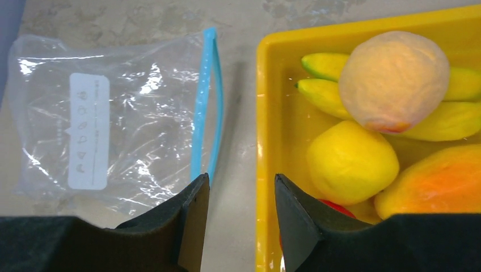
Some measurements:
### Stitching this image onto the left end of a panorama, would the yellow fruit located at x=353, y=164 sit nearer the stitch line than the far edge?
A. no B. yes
B. yes

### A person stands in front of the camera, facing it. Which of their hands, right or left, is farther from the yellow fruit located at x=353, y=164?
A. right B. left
A. right

